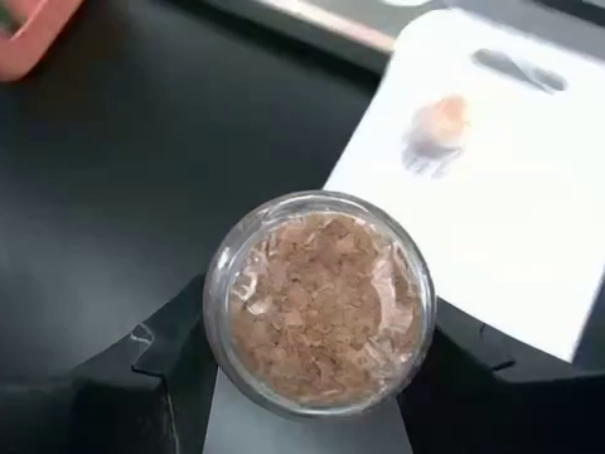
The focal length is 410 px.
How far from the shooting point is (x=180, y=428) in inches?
2.58

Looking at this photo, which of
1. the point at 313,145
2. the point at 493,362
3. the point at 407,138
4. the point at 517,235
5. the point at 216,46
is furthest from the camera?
the point at 216,46

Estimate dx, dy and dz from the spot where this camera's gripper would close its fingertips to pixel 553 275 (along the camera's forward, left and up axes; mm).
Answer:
(102, -122, -6)

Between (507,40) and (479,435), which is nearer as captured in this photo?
(479,435)

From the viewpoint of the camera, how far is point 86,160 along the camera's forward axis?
31.4 centimetres

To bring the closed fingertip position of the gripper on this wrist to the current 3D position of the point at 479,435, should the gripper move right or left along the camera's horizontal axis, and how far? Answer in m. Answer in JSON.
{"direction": "right", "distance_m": 0.026}

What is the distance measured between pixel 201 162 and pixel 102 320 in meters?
0.14

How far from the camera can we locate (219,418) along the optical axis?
0.26 metres

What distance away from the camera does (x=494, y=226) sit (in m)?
0.26

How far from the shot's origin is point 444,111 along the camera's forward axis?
25.6 cm

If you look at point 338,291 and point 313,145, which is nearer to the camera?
point 338,291

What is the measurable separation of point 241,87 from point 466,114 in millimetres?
172

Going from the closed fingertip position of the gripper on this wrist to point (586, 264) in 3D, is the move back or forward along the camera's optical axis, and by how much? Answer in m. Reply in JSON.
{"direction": "forward", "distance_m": 0.093}

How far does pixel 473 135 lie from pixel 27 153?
1.110 feet

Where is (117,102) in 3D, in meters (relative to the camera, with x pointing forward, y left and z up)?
(0.329, 0.154, 0.104)

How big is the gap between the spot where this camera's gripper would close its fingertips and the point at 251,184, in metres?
0.21

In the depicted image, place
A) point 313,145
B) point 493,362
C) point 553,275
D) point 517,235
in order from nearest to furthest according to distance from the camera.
point 493,362 < point 553,275 < point 517,235 < point 313,145

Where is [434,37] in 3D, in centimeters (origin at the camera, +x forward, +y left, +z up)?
(25.0, -7.8, 11.3)

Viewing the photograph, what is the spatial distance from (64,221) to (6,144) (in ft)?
0.31

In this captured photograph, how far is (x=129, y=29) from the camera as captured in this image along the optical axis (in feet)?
1.15

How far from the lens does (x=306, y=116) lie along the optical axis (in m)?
0.32

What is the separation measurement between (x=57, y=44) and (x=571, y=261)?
16.49 inches

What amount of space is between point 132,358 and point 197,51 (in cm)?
33.6

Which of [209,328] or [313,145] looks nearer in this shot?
[209,328]

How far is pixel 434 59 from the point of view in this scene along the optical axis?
0.26m

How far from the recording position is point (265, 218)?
7.5 cm

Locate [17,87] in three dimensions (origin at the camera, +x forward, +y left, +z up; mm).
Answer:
(336, 251, 123)
